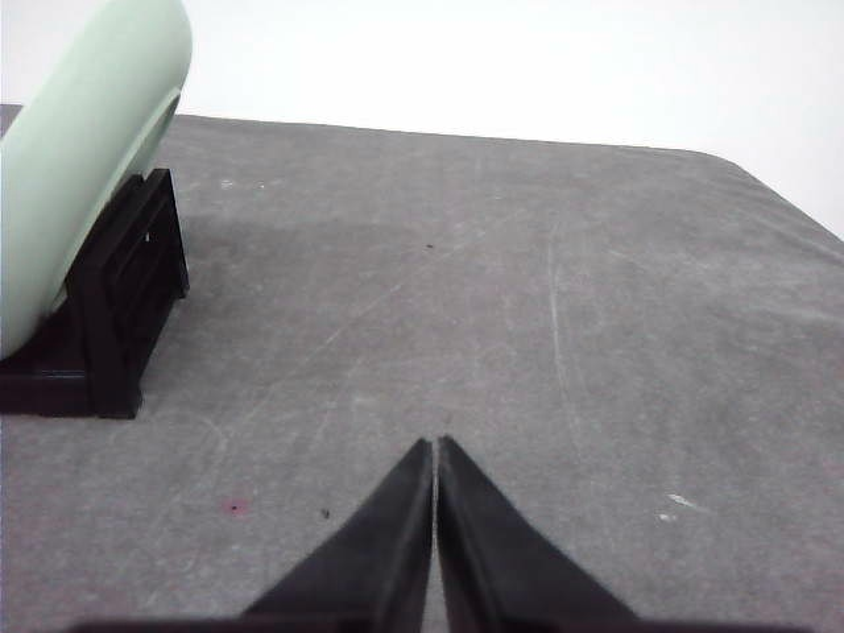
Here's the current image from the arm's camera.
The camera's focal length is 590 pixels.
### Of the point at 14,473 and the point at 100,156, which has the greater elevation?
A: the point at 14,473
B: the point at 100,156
B: the point at 100,156

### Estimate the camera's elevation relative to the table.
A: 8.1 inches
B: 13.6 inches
A: 8.1 inches

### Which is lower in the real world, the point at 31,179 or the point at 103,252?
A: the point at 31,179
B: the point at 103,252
B: the point at 103,252

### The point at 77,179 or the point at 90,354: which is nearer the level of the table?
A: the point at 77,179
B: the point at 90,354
B: the point at 90,354

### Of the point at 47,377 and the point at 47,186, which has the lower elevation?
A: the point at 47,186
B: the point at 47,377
B: the point at 47,377

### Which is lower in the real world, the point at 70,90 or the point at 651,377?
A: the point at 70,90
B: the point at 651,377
B: the point at 651,377

